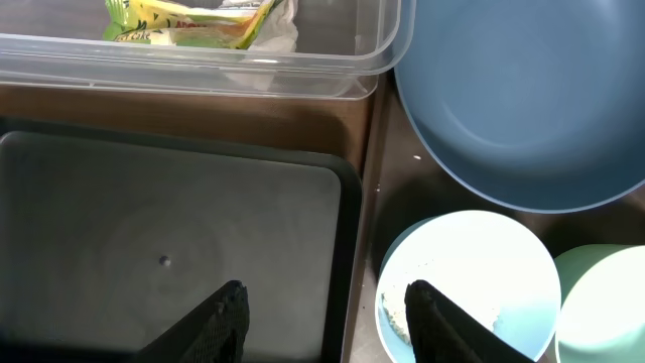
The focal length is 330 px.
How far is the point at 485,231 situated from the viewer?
0.227 m

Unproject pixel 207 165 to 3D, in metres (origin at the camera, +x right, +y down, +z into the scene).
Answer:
(-0.086, -0.012, 0.238)

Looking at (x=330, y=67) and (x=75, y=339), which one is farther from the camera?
(x=75, y=339)

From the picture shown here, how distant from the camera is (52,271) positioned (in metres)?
0.239

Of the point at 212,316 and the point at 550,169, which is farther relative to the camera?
the point at 550,169

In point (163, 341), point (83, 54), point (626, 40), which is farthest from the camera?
point (626, 40)

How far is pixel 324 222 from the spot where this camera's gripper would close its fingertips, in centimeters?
14.9

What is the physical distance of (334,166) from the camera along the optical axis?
0.787 feet

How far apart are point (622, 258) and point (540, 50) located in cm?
17.0

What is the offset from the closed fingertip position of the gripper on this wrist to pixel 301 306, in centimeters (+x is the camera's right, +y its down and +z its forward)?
(-1.7, 6.0, 15.2)

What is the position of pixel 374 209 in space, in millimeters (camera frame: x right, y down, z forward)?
(37, 21, 246)

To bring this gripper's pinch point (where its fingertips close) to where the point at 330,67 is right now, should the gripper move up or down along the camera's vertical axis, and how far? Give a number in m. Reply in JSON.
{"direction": "up", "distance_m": 0.083}

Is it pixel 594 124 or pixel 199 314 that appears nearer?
pixel 199 314

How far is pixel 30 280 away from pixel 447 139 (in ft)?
1.067

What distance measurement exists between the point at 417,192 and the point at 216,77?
0.546 ft

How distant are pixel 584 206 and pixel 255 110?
22.5 cm

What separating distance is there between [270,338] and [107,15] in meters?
0.263

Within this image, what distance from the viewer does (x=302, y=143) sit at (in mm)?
243

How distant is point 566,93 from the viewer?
0.245 m

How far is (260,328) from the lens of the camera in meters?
0.248

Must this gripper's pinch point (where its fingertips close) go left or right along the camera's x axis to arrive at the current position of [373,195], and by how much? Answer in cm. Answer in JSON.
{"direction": "right", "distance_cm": 3.7}

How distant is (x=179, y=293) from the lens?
0.799 ft

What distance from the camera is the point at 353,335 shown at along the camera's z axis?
0.826 feet

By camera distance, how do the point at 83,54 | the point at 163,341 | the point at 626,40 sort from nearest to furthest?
the point at 163,341 → the point at 83,54 → the point at 626,40

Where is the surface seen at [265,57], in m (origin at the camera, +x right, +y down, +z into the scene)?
(-0.026, -0.054, 0.141)

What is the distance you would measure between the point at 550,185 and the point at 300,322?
20.4 centimetres

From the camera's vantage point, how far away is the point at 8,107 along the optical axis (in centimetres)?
23.3
